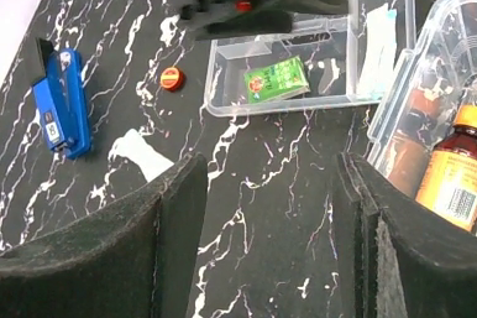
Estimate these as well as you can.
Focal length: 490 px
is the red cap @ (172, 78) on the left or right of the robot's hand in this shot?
left
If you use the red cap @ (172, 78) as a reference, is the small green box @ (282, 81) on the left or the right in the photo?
right
